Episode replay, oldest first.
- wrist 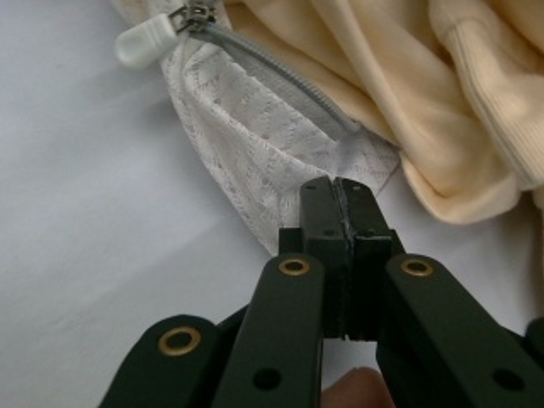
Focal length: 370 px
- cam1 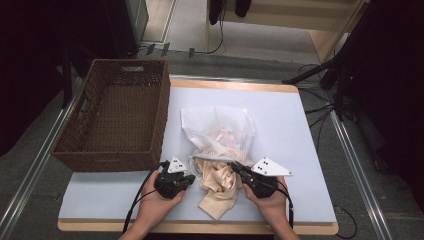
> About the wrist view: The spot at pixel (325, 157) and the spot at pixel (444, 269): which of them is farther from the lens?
the spot at pixel (325, 157)
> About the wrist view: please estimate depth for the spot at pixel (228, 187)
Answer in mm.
125 mm
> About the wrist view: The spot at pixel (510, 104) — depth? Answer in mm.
132 mm
